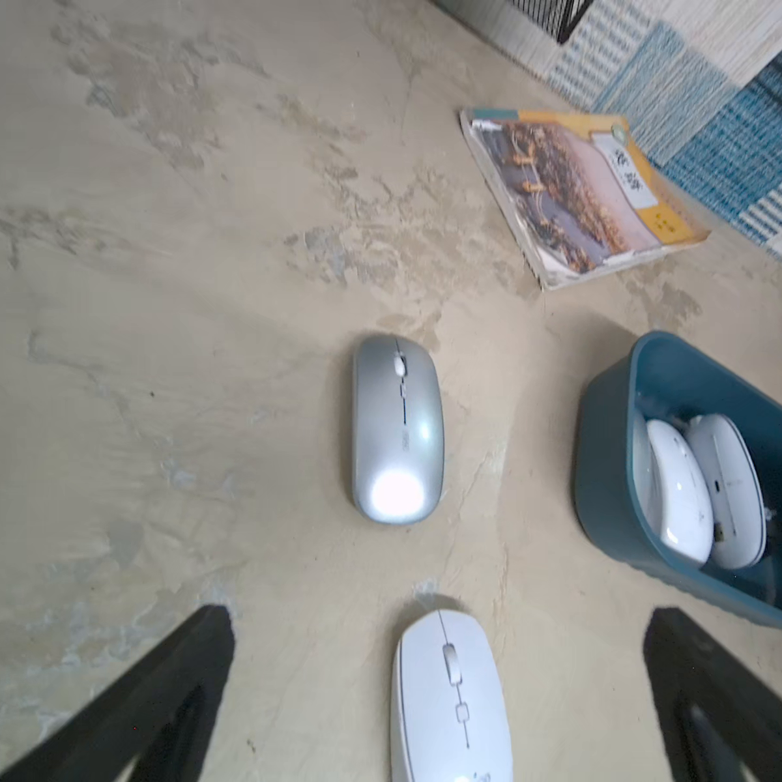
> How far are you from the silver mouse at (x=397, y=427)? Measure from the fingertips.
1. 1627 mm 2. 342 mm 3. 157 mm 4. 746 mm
3.
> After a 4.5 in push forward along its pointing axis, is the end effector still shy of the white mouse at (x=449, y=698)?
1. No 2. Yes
1.
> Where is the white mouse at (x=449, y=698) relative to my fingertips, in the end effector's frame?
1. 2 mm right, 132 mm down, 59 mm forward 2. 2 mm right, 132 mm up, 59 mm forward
1.
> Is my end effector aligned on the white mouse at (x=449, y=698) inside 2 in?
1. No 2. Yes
1.
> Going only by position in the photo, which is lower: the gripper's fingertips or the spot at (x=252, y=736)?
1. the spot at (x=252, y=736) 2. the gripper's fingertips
1.
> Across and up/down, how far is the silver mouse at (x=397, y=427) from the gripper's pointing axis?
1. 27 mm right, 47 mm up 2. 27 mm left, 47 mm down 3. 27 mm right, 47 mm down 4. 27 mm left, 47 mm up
2.
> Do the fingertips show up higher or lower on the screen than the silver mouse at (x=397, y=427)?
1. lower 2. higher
1.
